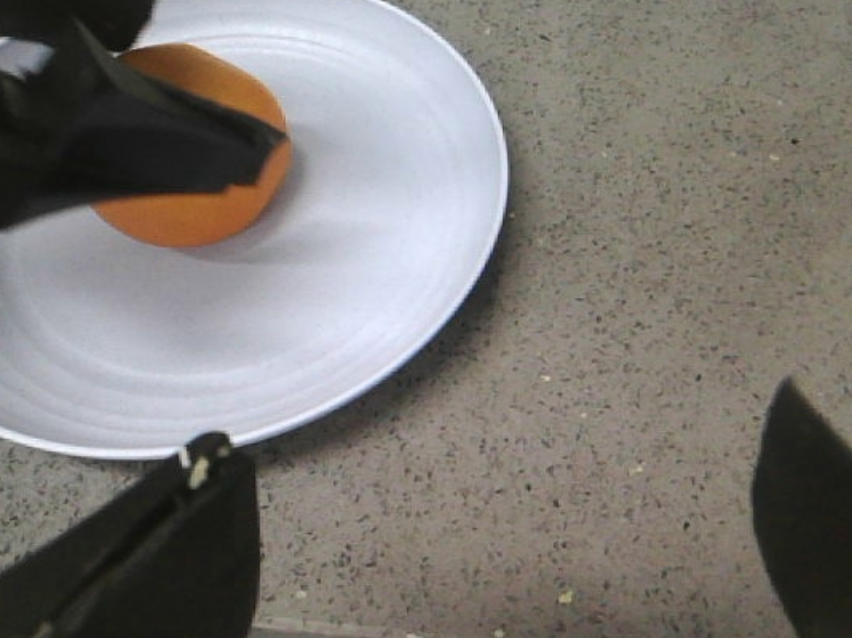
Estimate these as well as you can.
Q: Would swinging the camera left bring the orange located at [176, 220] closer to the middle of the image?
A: yes
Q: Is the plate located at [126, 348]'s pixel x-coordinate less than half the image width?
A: yes
